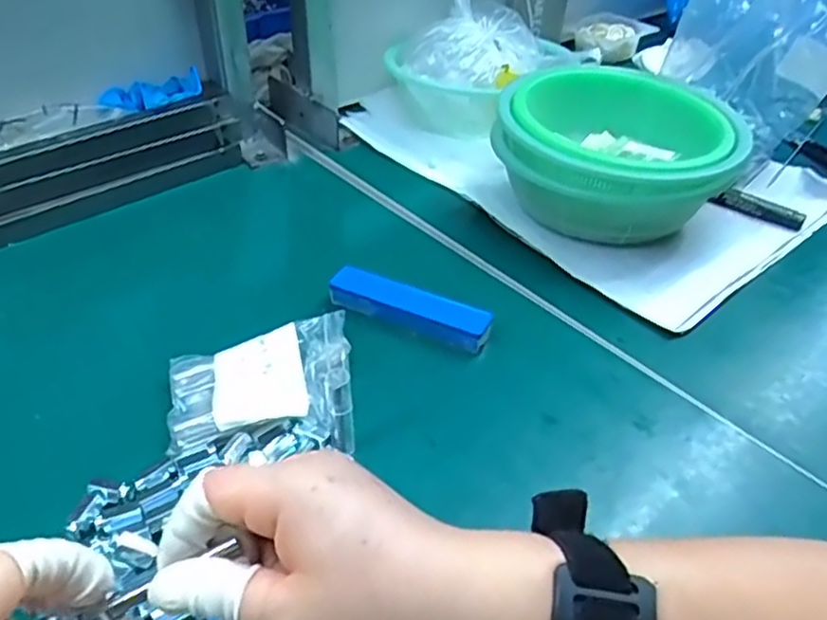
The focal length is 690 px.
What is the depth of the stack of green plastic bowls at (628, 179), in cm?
56.2
